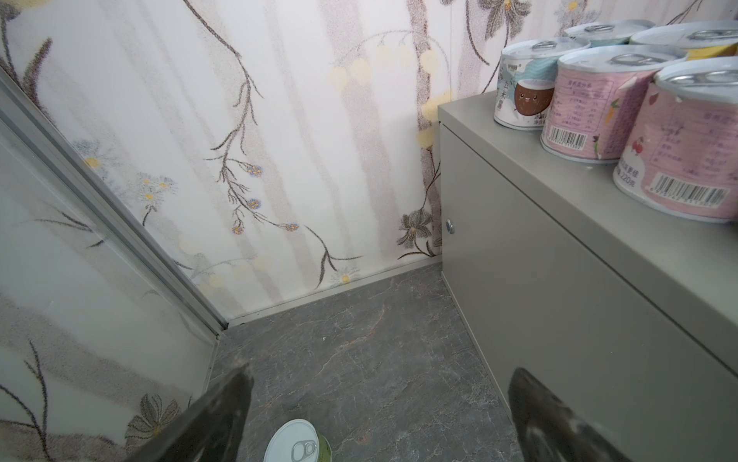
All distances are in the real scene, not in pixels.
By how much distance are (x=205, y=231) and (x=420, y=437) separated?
1.630 ft

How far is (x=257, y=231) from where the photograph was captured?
1.748 feet

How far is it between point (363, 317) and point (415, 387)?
16.4cm

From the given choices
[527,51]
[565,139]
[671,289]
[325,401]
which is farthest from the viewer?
[325,401]

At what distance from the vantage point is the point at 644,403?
0.153 metres

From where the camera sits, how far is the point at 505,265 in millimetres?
285

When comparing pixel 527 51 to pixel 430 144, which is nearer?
pixel 527 51

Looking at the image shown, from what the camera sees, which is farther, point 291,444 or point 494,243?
point 291,444

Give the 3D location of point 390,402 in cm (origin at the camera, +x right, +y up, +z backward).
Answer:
(3.6, -26.0, -42.4)

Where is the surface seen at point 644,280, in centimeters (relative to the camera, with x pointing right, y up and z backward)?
(14.8, -2.5, -13.4)

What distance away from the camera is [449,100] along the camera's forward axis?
1.540 feet

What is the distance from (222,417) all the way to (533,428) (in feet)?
0.309

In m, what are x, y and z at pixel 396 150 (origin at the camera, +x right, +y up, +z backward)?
(0.055, 0.146, -0.502)

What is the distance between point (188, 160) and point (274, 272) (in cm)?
26.8

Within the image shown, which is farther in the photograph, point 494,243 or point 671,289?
point 494,243

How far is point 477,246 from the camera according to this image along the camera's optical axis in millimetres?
349

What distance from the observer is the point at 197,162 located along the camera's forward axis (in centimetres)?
43.7

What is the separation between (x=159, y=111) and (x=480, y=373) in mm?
624

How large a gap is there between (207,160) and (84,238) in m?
0.198

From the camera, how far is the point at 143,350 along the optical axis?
1.482ft

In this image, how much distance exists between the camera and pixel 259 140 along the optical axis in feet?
1.444

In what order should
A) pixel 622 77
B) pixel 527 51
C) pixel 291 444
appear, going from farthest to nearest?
pixel 291 444 → pixel 527 51 → pixel 622 77

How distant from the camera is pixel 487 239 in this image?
0.314m
